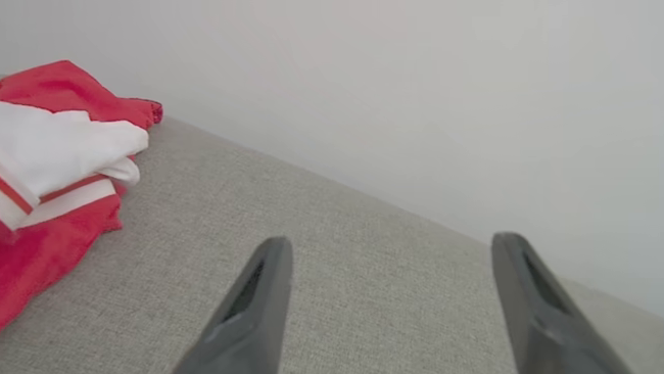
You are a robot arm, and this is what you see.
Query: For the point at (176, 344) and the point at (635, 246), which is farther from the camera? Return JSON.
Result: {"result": "point at (635, 246)"}
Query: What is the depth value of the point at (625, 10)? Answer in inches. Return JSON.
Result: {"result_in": 20}
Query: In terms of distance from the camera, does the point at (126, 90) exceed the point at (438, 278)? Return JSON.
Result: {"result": true}
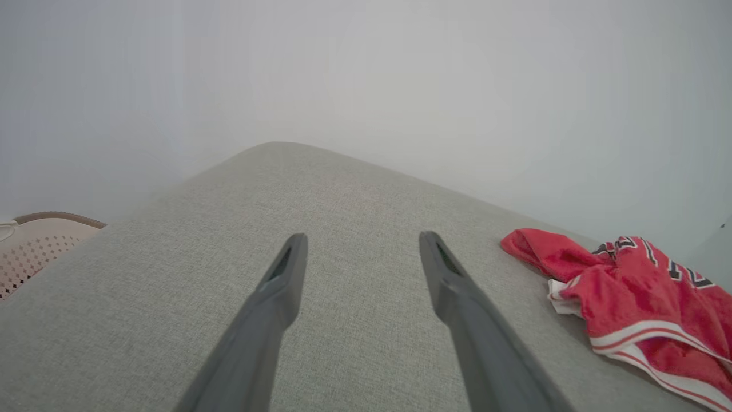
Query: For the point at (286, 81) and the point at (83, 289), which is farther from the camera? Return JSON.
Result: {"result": "point at (286, 81)"}
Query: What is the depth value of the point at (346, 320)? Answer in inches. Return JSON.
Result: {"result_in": 9}
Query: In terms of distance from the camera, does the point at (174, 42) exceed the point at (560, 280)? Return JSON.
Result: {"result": true}
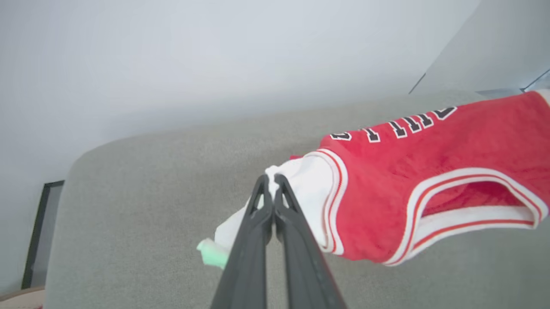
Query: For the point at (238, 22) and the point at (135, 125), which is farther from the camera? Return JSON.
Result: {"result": "point at (135, 125)"}
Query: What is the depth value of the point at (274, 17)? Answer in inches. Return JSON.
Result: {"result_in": 16}
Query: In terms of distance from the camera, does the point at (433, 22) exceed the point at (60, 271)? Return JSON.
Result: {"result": true}
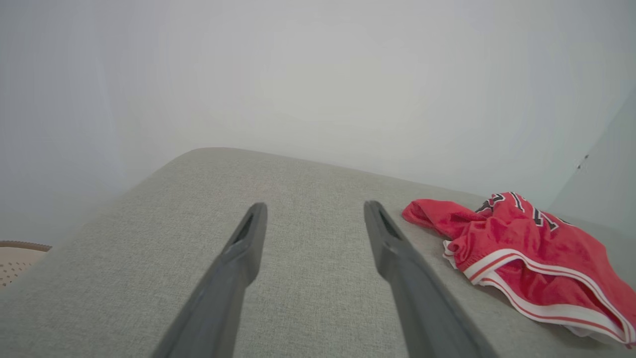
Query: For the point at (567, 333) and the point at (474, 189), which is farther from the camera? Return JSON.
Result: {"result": "point at (474, 189)"}
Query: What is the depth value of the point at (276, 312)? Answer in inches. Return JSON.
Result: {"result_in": 9}
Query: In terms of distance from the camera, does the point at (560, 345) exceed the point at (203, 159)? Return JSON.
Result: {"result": false}
